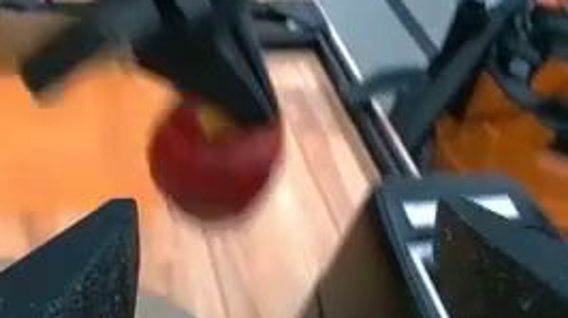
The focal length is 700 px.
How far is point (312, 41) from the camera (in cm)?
78.2
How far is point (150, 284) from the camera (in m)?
0.52
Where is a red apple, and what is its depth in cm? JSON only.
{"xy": [214, 161], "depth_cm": 35.4}
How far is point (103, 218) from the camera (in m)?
0.10
